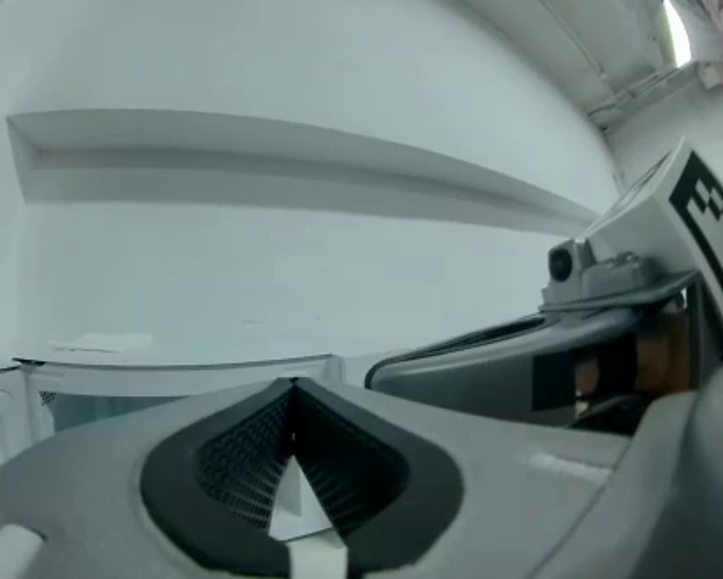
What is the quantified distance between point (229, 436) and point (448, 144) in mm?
949

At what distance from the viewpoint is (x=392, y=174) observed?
2.842 feet

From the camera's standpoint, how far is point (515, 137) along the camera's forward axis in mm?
1118

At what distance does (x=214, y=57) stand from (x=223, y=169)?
0.962 ft

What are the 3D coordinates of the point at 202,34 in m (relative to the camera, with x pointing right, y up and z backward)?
(-0.370, 0.653, -0.404)

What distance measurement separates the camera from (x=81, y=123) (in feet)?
0.972

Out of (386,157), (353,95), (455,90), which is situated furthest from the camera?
(455,90)

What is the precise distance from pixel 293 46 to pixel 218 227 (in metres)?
0.562

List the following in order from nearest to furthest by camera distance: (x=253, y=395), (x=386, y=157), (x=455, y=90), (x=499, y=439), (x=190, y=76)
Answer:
(x=499, y=439) → (x=253, y=395) → (x=190, y=76) → (x=386, y=157) → (x=455, y=90)

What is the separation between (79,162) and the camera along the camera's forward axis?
367 millimetres

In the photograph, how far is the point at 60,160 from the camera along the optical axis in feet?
1.101

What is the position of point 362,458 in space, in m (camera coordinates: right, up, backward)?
(0.002, -0.051, -0.075)

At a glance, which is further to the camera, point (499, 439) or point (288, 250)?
point (288, 250)

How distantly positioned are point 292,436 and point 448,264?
36.72 inches

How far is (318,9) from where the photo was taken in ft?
1.999

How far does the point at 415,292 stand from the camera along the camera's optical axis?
861 mm

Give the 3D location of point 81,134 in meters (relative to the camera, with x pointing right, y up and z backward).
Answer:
(-0.625, 0.346, -0.322)

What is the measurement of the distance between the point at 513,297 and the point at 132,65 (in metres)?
1.552

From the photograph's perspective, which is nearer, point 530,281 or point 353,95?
point 353,95

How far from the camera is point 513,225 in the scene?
125.7 cm

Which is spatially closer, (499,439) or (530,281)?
(499,439)

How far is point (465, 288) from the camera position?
1.000 metres

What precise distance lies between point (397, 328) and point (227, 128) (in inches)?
28.08
